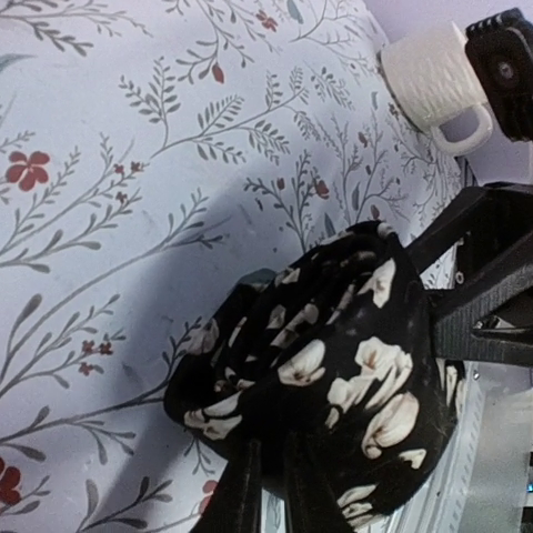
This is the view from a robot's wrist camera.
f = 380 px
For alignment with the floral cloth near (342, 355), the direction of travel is right.
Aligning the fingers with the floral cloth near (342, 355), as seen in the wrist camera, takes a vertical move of 1 inch up.
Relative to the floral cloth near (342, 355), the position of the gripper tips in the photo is lower.
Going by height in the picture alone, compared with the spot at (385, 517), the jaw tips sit higher.
